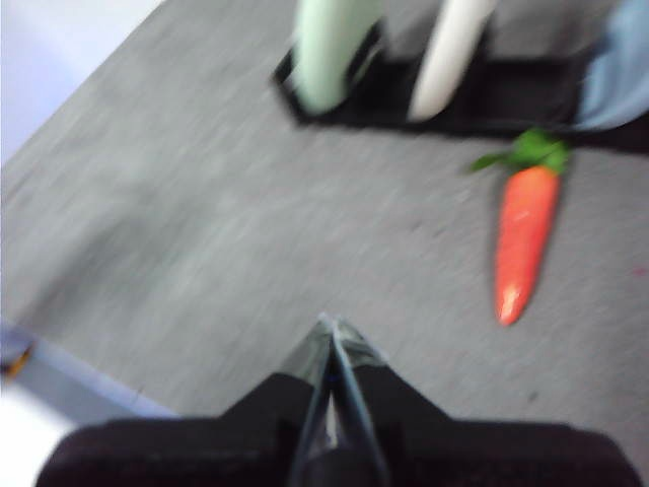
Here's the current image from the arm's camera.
The depth of the spot at pixel 85,22 exceeds that of the spot at pixel 543,114 by 38.6 cm.
The depth of the spot at pixel 93,106 exceeds that of the spot at pixel 424,414 by 72.4 cm.
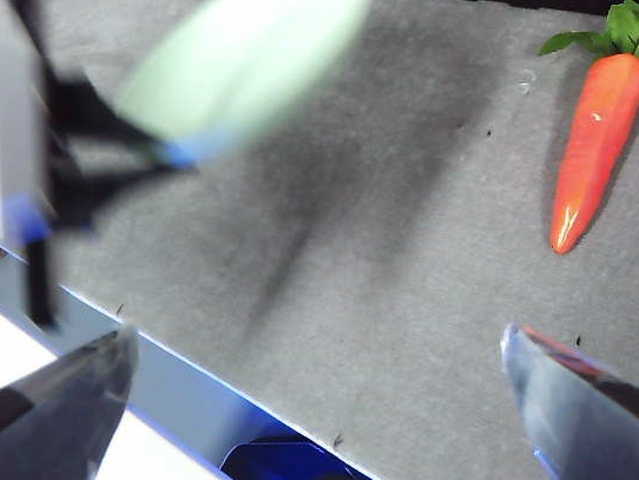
The depth of the spot at pixel 208,308 exceeds that of the spot at pixel 47,422 by 32.6 cm.
